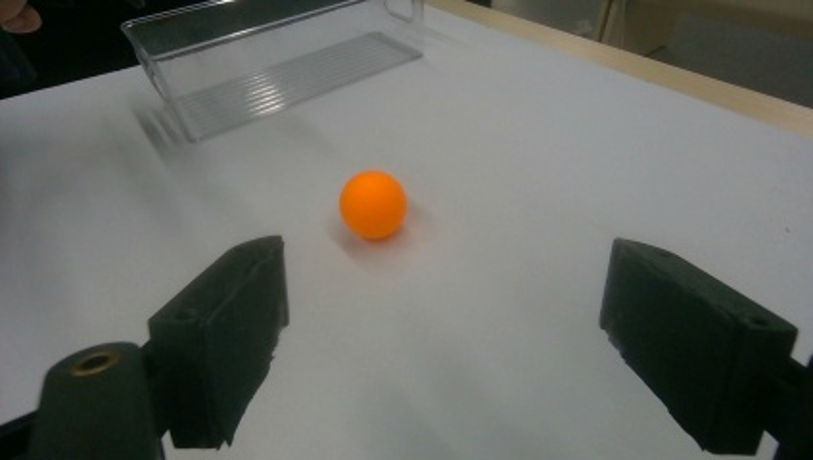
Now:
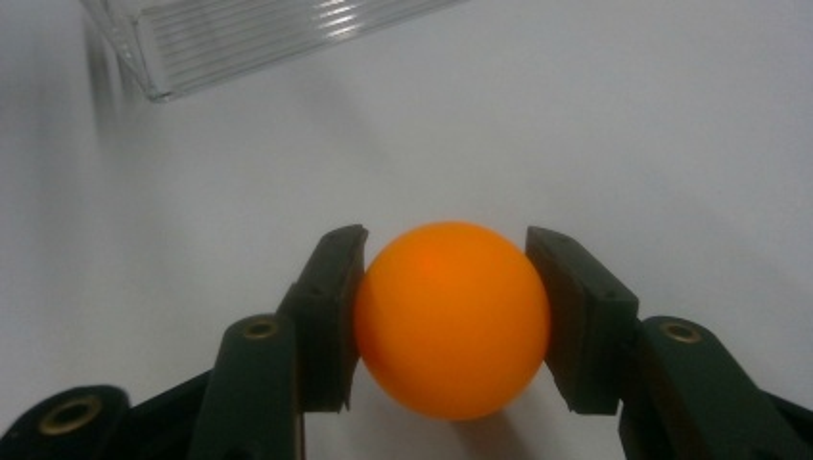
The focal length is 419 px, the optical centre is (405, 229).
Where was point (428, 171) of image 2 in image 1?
[359, 157]
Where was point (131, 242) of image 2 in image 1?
[200, 205]
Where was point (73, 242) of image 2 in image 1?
[166, 209]
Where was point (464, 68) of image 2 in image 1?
[374, 110]
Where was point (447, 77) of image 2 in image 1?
[365, 115]
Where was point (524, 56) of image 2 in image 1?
[406, 102]
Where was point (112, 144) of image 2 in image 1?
[173, 166]
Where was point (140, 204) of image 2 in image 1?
[201, 189]
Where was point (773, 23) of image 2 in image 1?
[534, 76]
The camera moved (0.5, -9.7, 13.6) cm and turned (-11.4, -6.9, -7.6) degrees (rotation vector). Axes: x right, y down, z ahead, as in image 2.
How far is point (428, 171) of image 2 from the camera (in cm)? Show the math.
Match in image 1: (359, 157)
Lens distortion: small
Without the rotation = (359, 157) rotated by (11.4, 6.9, 7.6) degrees = (425, 65)
Parallax in y = 65 - 171 = -106 px
Pixels from centre = 65 - 229 = -164 px
Depth = (focal length * move down - pixels from centre * move ahead) / parallax = (419 * (-9.7) - (-164) * 13.6) / (-106) = (-4064.3 - (-2230.4)) / (-106) = -1833.9 / (-106) = 17.3 cm
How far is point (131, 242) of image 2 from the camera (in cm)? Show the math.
Match in image 1: (200, 205)
Lens distortion: small
Without the rotation = (200, 205) rotated by (11.4, 6.9, 7.6) degrees = (263, 99)
Parallax in y = 99 - 242 = -143 px
Pixels from centre = 99 - 229 = -130 px
Depth = (focal length * move down - pixels from centre * move ahead) / parallax = (419 * (-9.7) - (-130) * 13.6) / (-143) = (-4064.3 - (-1768)) / (-143) = -2296.3 / (-143) = 16.1 cm
